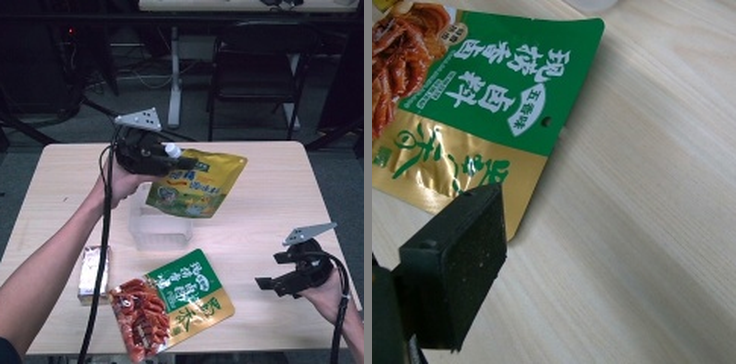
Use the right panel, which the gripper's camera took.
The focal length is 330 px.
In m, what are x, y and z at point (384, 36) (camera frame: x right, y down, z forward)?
(-0.143, -0.124, 0.302)

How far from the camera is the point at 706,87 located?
19.8cm

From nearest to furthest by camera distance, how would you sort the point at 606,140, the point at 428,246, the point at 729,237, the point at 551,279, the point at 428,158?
the point at 428,246
the point at 729,237
the point at 551,279
the point at 606,140
the point at 428,158

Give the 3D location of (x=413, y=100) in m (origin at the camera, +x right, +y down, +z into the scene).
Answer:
(-0.102, -0.060, 0.256)

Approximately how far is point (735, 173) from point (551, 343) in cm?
13.5

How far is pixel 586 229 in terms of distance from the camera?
189mm

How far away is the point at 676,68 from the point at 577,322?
16.8 cm

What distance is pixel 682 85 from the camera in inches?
8.02

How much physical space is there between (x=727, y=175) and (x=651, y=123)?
56 millimetres

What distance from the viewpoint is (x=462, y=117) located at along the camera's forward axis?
23.9cm

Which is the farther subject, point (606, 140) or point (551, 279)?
point (606, 140)

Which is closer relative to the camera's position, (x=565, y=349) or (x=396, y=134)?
(x=565, y=349)

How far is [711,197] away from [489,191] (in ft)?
0.427

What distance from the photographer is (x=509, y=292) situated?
190mm

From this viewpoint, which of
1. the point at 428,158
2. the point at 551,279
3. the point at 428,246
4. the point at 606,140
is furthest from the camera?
the point at 428,158

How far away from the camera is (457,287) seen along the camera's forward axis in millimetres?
72

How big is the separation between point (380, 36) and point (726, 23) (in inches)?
11.16

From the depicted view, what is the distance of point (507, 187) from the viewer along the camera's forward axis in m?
0.208

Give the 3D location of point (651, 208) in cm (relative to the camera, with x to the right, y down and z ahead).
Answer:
(5.5, 1.5, 18.1)

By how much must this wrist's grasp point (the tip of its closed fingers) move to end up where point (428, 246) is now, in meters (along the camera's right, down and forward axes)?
(-0.049, 0.004, -0.041)

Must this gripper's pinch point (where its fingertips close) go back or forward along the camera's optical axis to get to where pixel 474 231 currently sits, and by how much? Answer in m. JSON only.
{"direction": "back", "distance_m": 0.031}

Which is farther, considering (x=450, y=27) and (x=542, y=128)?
(x=450, y=27)

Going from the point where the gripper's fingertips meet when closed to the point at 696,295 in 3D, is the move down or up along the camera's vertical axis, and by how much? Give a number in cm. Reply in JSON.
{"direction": "down", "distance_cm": 4.9}

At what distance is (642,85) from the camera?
0.213 metres

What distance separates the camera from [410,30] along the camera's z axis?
0.962 feet

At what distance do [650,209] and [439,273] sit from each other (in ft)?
0.449

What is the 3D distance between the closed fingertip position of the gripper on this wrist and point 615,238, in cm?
7.6
